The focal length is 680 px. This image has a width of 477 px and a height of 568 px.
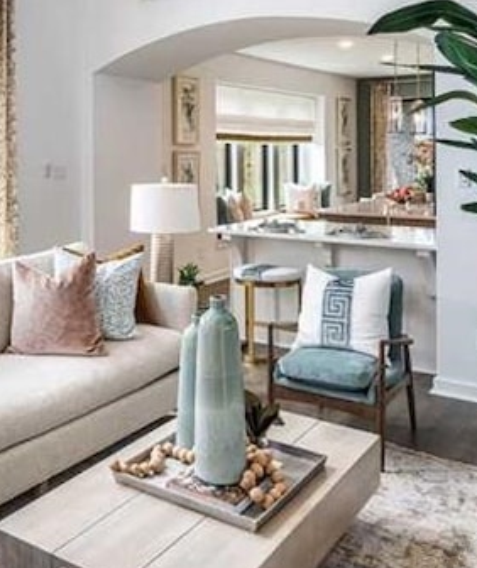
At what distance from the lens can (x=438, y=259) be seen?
433cm

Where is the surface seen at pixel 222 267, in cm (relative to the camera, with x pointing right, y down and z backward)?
(-20, -22, -811)

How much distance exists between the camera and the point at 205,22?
15.7 feet

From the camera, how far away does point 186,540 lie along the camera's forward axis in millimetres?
2080

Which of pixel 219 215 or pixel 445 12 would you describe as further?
pixel 219 215

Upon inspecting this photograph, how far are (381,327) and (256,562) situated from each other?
1.79m

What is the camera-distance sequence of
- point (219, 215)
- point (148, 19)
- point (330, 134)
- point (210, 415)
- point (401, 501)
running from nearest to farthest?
1. point (210, 415)
2. point (401, 501)
3. point (148, 19)
4. point (219, 215)
5. point (330, 134)

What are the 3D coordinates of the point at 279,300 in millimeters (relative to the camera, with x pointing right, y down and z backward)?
(302, 92, -5154)

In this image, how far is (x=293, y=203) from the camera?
9009 millimetres

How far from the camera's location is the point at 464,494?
3204mm

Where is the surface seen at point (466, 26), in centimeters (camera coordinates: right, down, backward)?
(120, -136, -346)

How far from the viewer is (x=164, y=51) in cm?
531

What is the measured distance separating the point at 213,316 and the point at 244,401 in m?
0.36

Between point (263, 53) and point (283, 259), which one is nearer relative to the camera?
point (283, 259)

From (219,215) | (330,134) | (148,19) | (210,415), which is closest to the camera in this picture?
(210,415)

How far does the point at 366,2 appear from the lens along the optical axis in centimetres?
418

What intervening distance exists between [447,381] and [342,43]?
183 inches

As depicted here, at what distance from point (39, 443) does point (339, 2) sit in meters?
3.19

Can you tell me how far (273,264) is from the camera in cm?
521

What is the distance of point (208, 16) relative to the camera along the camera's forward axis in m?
4.77

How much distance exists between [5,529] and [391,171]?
9.67m

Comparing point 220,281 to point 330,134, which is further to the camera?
point 330,134

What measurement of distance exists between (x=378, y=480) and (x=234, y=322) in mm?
1039
